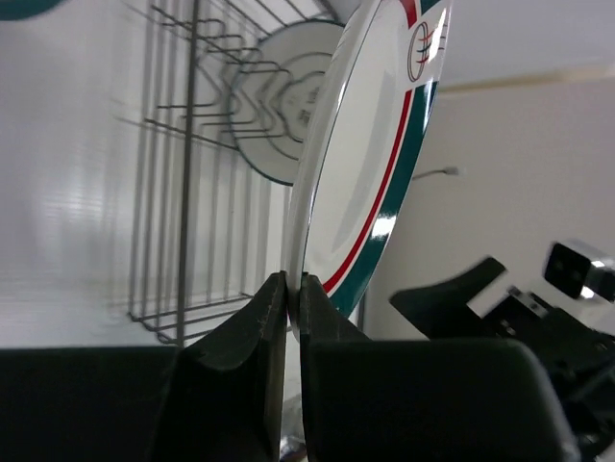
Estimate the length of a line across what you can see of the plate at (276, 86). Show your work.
Real span: about 18.4 cm
Opposite edges: (252, 167), (298, 22)
Span in pixels = sqrt((298 - 252)^2 + (167 - 22)^2) = 152 px
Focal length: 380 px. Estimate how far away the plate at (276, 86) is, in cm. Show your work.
Depth = focal length * real span / span in pixels = 380 * 18.4 / 152 = 46.0 cm
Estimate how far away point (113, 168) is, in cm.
34.8
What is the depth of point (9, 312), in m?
0.281
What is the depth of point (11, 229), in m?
0.279
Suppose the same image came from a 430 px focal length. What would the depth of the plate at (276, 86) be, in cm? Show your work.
Depth = focal length * real span / span in pixels = 430 * 18.4 / 152 = 52.1 cm
